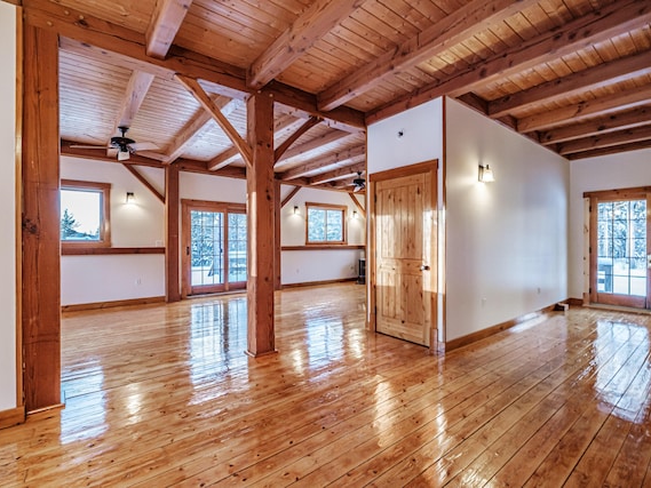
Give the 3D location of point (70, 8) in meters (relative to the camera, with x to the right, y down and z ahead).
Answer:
(-1.98, -1.84, 2.69)

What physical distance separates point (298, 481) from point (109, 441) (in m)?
1.31

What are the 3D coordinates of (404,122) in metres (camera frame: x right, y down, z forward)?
(1.02, -1.56, 4.24)

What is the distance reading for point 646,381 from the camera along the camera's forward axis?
2916 millimetres

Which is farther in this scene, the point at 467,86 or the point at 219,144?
the point at 219,144

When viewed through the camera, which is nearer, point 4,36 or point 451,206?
point 4,36

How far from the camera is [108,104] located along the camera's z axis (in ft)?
15.2

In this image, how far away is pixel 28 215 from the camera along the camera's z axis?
254 cm

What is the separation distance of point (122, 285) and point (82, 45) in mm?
5153

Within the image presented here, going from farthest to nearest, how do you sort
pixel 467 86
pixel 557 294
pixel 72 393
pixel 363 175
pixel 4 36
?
pixel 363 175 > pixel 557 294 > pixel 467 86 > pixel 72 393 > pixel 4 36

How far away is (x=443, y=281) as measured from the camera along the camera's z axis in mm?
3799

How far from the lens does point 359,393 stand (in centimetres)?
282

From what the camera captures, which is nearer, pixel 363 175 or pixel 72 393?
pixel 72 393

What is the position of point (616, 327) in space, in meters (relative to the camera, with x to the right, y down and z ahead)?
(4.31, 1.24, 4.73)

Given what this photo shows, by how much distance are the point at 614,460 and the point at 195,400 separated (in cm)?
290

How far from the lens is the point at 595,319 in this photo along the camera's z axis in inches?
207

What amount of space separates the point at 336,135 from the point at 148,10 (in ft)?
10.6

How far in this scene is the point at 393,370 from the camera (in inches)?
130

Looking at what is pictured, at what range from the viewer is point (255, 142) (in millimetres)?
3720

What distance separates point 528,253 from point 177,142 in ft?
20.5

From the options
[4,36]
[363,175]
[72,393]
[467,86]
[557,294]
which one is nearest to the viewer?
[4,36]

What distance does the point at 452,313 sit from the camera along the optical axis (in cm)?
389

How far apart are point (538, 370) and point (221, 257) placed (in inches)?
270
